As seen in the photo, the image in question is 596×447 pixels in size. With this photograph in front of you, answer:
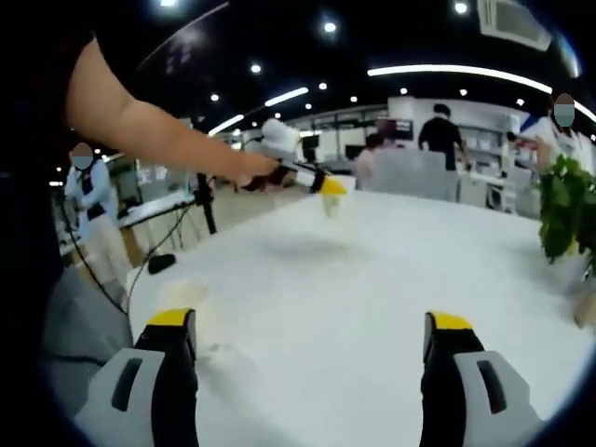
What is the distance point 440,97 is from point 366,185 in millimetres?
3839

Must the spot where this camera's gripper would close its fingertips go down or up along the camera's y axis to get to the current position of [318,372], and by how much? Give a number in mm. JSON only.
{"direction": "down", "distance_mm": 121}

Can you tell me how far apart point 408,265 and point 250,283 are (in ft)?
1.106

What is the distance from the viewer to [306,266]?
0.428m

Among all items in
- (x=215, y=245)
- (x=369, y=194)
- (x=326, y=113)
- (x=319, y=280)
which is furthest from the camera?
(x=326, y=113)

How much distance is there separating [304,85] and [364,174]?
128.69 inches

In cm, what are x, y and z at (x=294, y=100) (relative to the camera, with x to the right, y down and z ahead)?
(-37.5, -374.0, 497.0)

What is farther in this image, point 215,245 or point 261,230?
point 261,230

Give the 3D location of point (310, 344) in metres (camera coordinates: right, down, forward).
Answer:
(0.004, 0.160, 0.237)

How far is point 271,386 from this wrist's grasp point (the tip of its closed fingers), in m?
0.151

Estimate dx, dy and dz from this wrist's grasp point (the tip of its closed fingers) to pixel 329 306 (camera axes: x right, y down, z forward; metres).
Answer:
(0.024, 0.076, 0.177)

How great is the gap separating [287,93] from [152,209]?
14.533ft

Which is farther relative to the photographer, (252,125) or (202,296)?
(252,125)

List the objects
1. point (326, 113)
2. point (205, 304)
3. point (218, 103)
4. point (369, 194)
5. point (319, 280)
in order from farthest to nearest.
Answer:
1. point (326, 113)
2. point (218, 103)
3. point (369, 194)
4. point (319, 280)
5. point (205, 304)

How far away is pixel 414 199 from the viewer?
0.903 metres

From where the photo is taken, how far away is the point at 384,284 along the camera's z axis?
0.342 m

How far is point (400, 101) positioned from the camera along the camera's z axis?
12.771 feet

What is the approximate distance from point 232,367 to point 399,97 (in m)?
5.652

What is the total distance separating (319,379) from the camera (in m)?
0.182

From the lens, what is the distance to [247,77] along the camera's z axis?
3.053 metres

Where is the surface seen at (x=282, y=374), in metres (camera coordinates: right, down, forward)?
(-0.030, 0.181, 0.190)

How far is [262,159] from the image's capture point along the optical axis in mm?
343

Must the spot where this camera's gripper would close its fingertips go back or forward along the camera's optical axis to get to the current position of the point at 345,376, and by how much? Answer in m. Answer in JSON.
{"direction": "forward", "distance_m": 0.054}

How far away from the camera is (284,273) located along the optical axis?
0.411 metres

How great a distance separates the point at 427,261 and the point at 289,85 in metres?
4.806

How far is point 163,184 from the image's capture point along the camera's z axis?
4695 millimetres

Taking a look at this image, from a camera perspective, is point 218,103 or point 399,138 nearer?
point 399,138
